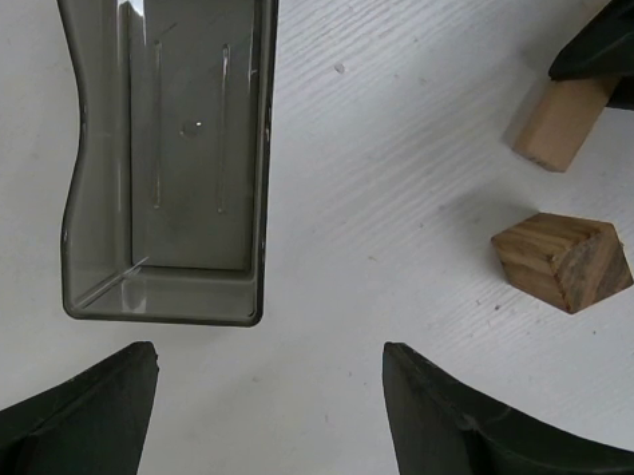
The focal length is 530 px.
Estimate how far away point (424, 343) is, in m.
0.282
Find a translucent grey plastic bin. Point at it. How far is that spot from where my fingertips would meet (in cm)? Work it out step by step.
Where the fingertips would meet: at (265, 353), depth ≈ 14.9 cm
Translucent grey plastic bin: at (173, 47), depth ≈ 24.5 cm
Forward = object depth - fingertip depth = 24.5 - 14.9 = 9.6 cm
Right of the fingertips ≈ -4.7 cm
Down from the fingertips ≈ -13.3 cm
Distance = √(forward² + right² + down²) = √(9.6² + (-4.7)² + (-13.3)²) = 17.1 cm
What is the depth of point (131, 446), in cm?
12.7
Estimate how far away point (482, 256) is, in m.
0.272
